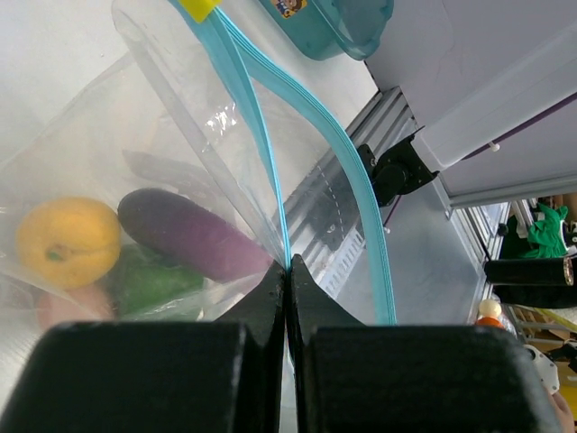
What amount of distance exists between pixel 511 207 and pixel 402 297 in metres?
0.785

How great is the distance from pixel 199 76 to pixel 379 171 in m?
0.252

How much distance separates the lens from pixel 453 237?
80.1 cm

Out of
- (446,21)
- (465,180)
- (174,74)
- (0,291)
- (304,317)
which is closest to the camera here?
(304,317)

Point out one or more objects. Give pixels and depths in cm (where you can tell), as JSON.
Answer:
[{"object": "pinkish egg", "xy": [68, 308], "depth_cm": 28.2}, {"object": "purple eggplant", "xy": [185, 234]}, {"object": "yellow pepper", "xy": [68, 242], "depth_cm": 27.8}, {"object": "blue zipper", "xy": [379, 262]}, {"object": "green pepper", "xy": [149, 282], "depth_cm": 30.8}, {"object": "clear bag", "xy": [181, 153]}]

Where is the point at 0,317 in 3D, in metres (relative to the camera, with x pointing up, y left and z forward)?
(-0.073, 0.216, 0.259)

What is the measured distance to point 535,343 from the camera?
3.382 meters

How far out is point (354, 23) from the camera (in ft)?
1.751

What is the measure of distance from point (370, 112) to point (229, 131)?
361mm

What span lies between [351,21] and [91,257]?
491mm

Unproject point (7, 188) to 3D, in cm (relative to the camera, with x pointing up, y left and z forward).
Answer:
(2.5, 22.4, 27.5)

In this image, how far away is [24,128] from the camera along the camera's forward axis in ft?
0.931

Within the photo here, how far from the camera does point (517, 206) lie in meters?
1.160

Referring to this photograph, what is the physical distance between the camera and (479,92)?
0.368 m

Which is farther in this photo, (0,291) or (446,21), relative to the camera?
(446,21)

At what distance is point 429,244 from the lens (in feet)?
2.349

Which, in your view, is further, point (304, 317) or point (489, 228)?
point (489, 228)

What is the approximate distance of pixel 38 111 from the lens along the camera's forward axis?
292mm
